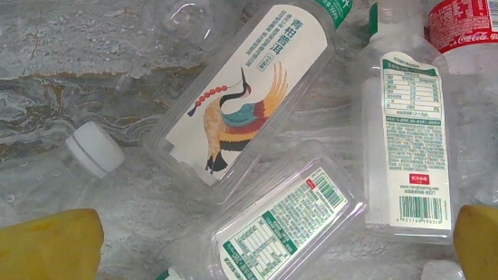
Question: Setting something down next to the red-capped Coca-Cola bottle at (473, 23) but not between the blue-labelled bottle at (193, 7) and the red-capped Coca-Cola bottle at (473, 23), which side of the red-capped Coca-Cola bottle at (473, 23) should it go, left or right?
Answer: right

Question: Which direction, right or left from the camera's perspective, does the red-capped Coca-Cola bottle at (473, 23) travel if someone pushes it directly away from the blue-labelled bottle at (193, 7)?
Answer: right

